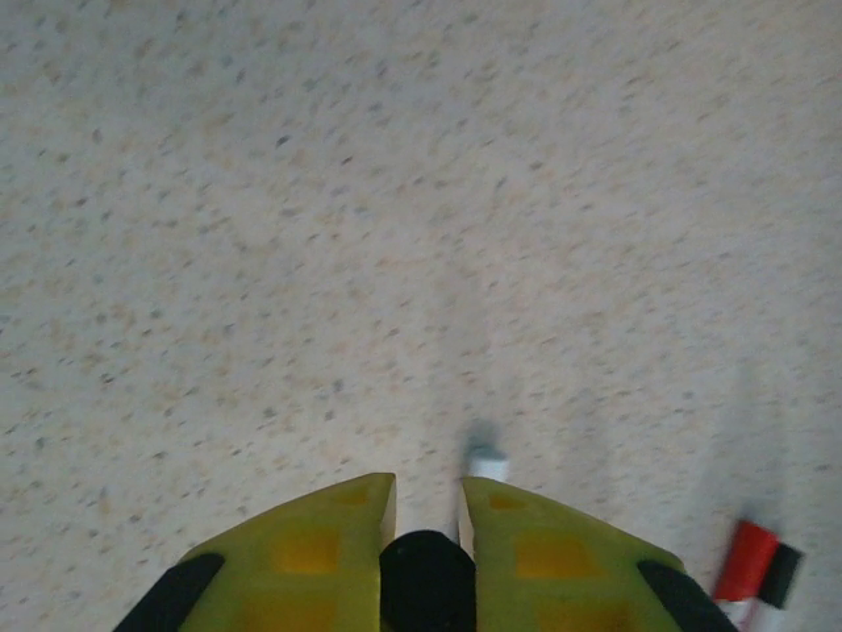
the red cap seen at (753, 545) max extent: 0.038 m
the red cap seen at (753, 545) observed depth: 0.253 m
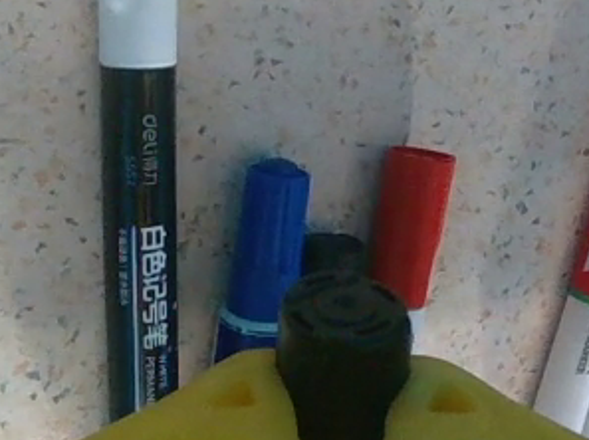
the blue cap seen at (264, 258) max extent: 0.036 m
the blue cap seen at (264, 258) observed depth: 0.167 m
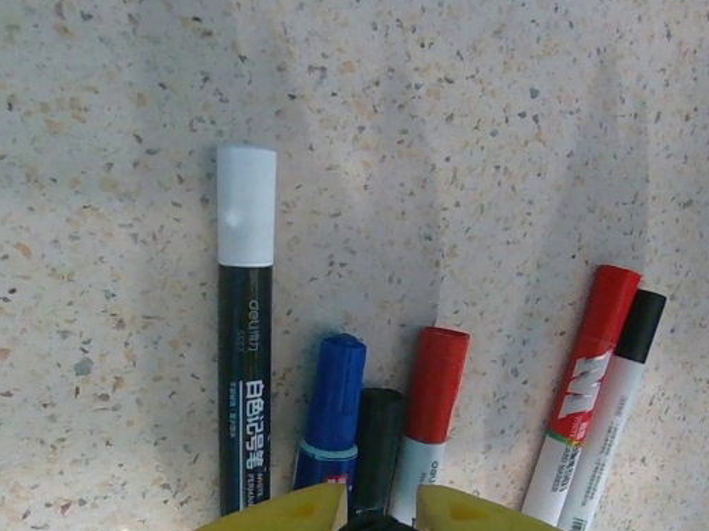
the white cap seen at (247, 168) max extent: 0.030 m
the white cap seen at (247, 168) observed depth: 0.138 m
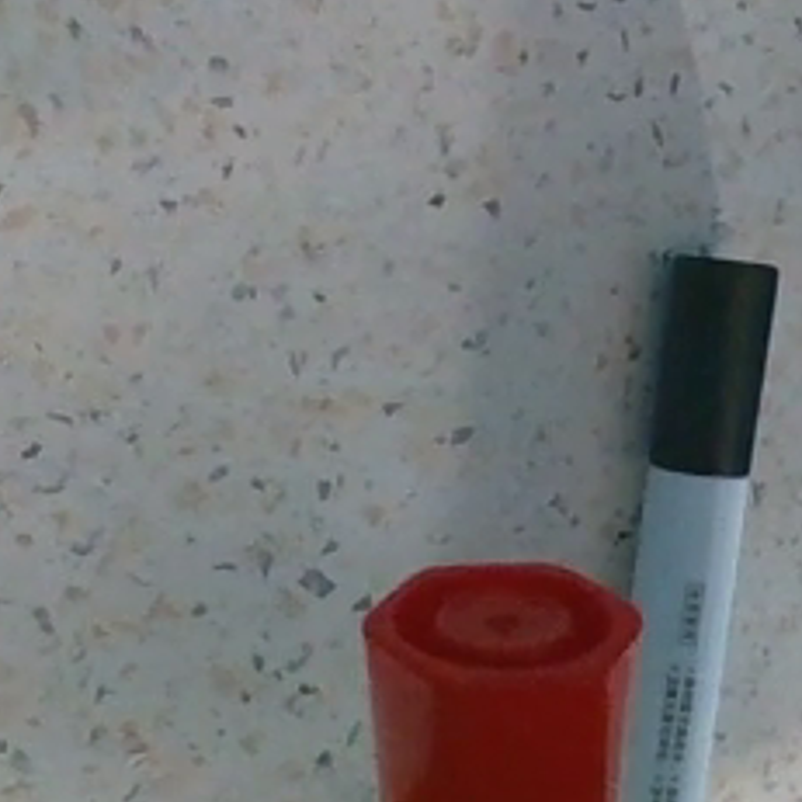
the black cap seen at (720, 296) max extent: 0.030 m
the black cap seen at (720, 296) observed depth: 0.190 m
